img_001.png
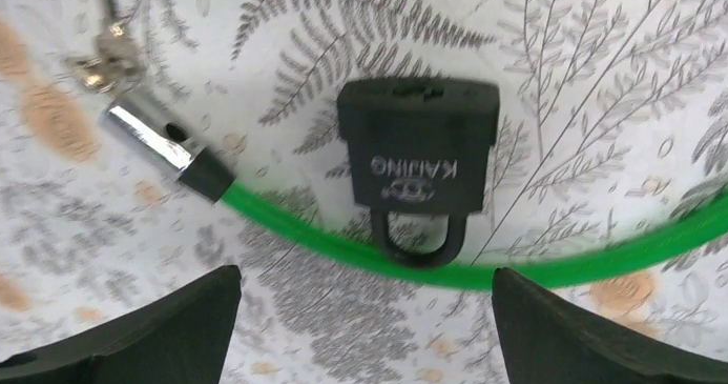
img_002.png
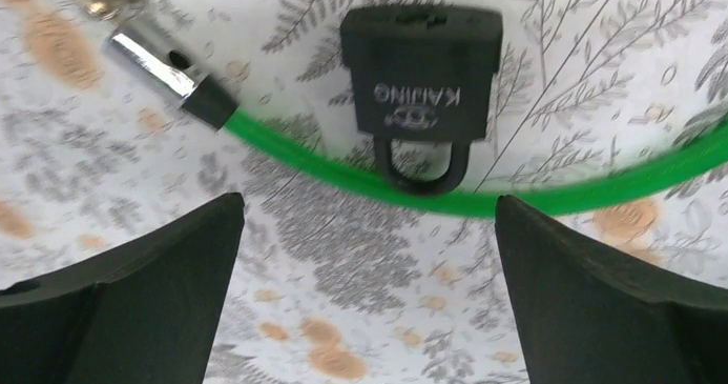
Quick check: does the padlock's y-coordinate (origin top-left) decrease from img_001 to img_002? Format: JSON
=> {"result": "yes"}
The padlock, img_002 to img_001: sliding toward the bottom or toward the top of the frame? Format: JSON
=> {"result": "toward the bottom"}
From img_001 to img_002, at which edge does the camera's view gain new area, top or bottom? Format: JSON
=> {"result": "bottom"}
